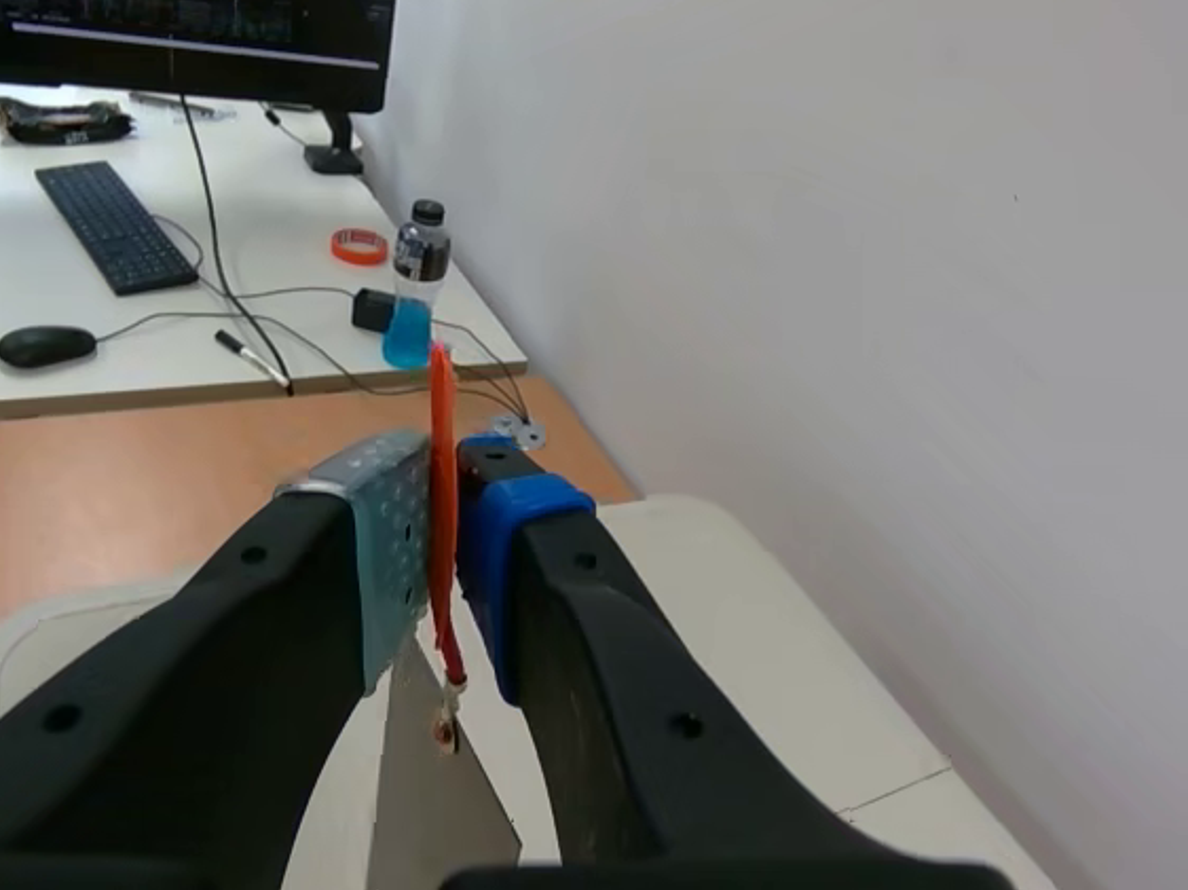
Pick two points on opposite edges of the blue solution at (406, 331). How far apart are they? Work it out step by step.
Real size: about 9.4 cm
Opposite edges: (406, 299), (406, 368)
Size in the image = 368 - 299 = 69 px
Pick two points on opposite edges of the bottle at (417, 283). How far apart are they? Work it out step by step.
Real size: about 22.7 cm
Opposite edges: (407, 369), (428, 201)
Size in the image = sqrt((428 - 407)^2 + (369 - 201)^2) = 169 px
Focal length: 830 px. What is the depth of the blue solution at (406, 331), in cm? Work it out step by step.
Distance from the camera = focal length * real size / size in the image = 830 * 9.4 / 69 = 113.1 cm
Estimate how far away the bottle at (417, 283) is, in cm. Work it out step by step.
Distance from the camera = focal length * real size / size in the image = 830 * 22.7 / 169 = 111.5 cm
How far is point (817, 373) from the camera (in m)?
0.758
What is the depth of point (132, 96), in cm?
165.8
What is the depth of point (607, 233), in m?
1.021
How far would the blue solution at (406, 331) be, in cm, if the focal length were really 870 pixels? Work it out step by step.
Distance from the camera = focal length * real size / size in the image = 870 * 9.4 / 69 = 118.5 cm
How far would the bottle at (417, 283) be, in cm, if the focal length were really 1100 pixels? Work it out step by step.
Distance from the camera = focal length * real size / size in the image = 1100 * 22.7 / 169 = 147.8 cm
